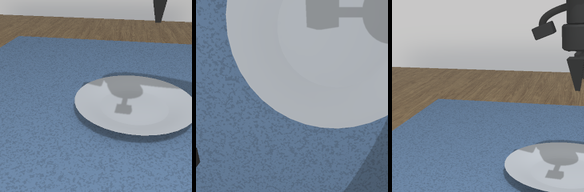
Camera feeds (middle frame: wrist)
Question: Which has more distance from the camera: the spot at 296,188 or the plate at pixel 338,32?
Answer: That would be the spot at 296,188.

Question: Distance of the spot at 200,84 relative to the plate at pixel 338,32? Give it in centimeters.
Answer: roughly 19.8 cm

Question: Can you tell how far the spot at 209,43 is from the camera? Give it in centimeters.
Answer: The camera is 30.2 cm from the spot at 209,43.

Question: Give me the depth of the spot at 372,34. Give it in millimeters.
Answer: It's about 271 mm away.

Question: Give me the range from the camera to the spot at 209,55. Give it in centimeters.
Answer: Depth: 30.9 cm.

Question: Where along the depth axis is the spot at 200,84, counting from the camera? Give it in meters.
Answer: Roughly 0.327 m.

